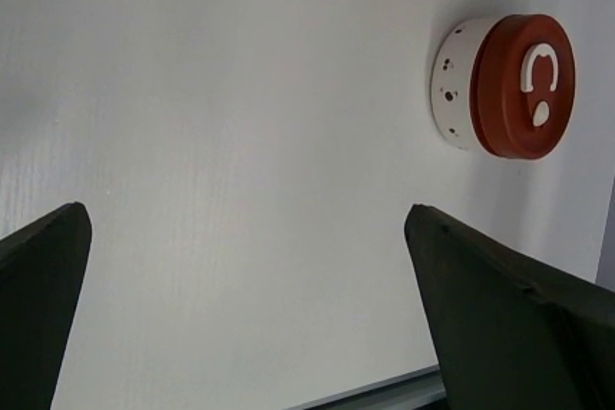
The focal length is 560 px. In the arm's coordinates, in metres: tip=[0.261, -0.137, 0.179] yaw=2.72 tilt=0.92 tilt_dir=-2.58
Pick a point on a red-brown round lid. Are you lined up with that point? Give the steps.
Red-brown round lid: pixel (522, 88)
Spot straight below the gripper: (56, 145)
Error right in the image: about 0.328 m
Error up in the image: about 0.029 m
Image right, in the arm's axes = (cos(yaw), sin(yaw)) = (cos(2.72), sin(2.72)) = (-0.912, 0.409)
Image up, in the arm's axes = (-sin(yaw), cos(yaw)) = (-0.409, -0.912)
Move = error right * image right + error up * image up = 0.328 * (-0.912, 0.409) + 0.029 * (-0.409, -0.912) = (-0.311, 0.108) m
Target = tip + move = (0.261, -0.137) + (-0.311, 0.108) = (-0.050, -0.029) m
Distance to move = sqrt((-0.311)^2 + 0.108^2) = 0.329 m
Lined up (within 0.02 m)? 0.329 >= 0.02, so no
